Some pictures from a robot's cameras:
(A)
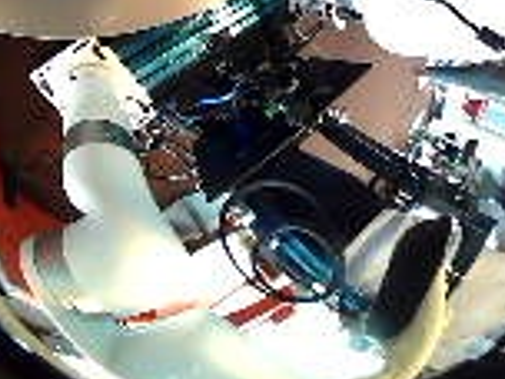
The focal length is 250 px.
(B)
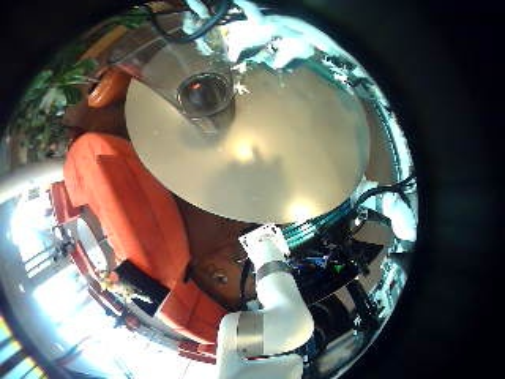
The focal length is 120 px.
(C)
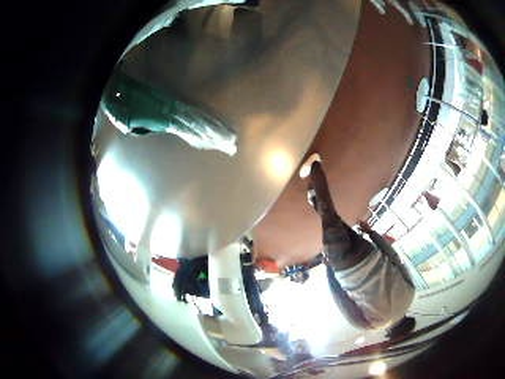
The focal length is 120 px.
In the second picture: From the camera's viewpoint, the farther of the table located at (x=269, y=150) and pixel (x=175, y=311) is pixel (x=175, y=311).
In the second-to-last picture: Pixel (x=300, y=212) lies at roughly 25.7 cm from the camera.
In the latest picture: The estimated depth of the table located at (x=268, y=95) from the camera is 6.4 cm.
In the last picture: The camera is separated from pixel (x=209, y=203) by 9.3 cm.
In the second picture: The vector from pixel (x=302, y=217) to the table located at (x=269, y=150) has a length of 19.2 cm.
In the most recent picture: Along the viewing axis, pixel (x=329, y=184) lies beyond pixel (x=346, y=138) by 29.9 cm.
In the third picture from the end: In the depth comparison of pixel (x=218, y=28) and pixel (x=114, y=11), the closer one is pixel (x=114, y=11).
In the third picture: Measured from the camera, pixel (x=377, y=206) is 266.6 cm away.
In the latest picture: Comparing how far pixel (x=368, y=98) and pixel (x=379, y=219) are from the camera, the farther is pixel (x=379, y=219).
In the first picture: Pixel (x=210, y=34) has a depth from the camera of 38.9 cm.
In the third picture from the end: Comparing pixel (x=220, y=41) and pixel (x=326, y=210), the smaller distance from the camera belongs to pixel (x=220, y=41).
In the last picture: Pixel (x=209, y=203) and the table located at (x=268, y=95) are 11.0 cm apart.
